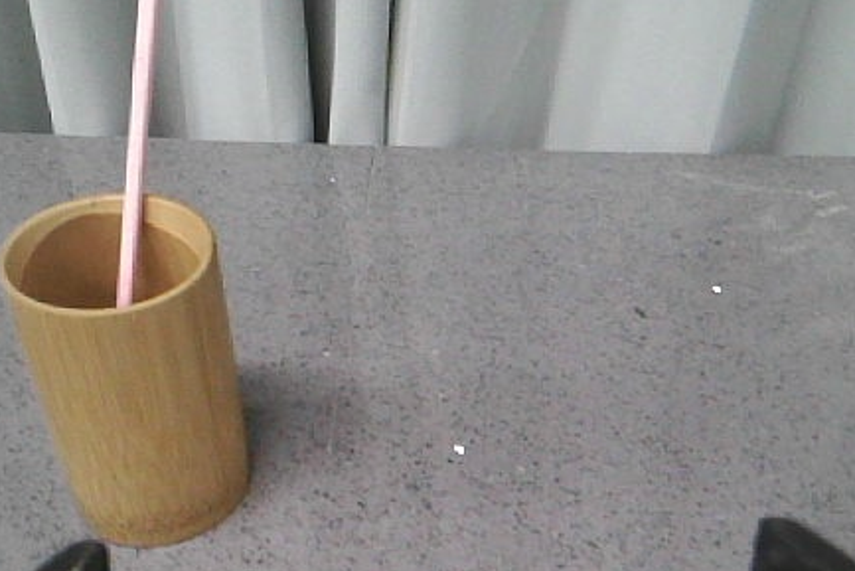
Can the hand, opened 10 cm, get around the bamboo cylinder? Answer yes or no.
Answer:
yes
Could you tell me how long the bamboo cylinder is in the real world?
Answer:
14.8 cm
